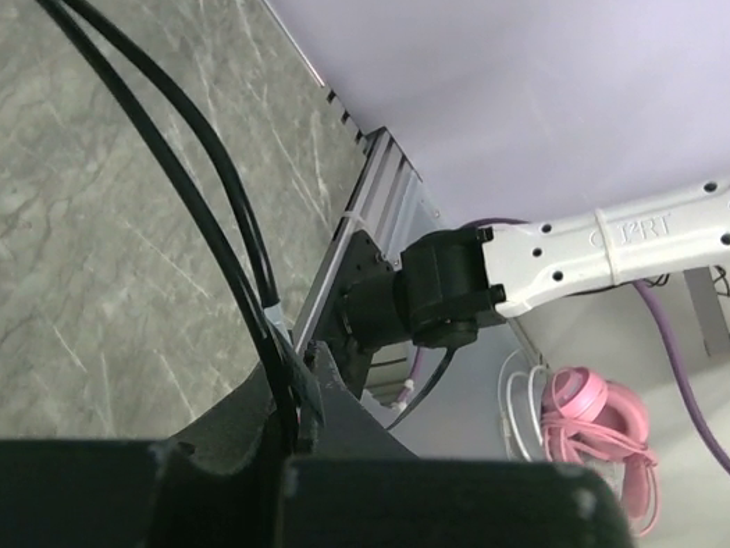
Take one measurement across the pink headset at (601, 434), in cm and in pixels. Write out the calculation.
Actual size: about 19.7 cm
Endpoints: (545, 387), (657, 481)
Apparent size = sqrt((657 - 545)^2 + (481 - 387)^2) = 146 px
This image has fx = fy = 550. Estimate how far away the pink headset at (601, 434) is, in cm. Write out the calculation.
Distance = focal length * actual size / apparent size = 550 * 19.7 / 146 = 74.2 cm
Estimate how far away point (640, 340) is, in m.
0.94
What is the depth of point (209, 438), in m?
0.08
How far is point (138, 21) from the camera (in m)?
0.41
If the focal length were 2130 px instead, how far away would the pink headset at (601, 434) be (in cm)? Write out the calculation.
Distance = focal length * actual size / apparent size = 2130 * 19.7 / 146 = 287.4 cm
